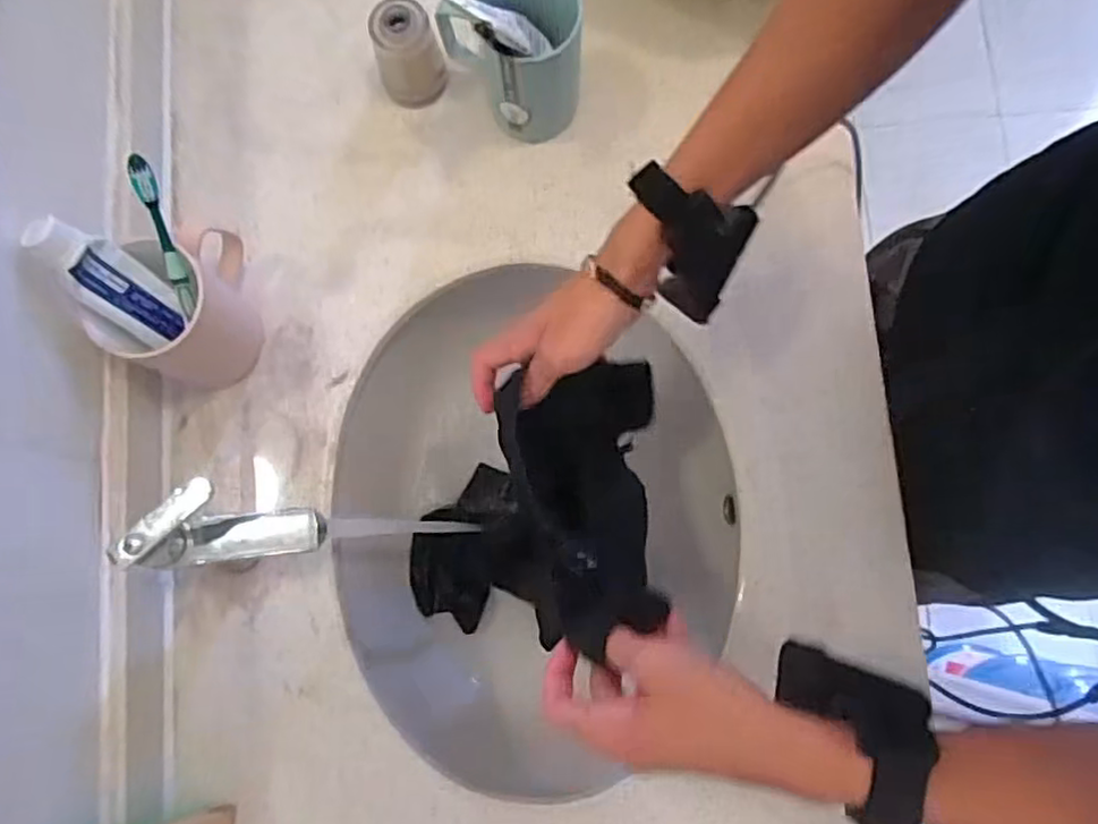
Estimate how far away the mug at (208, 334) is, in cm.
54.4
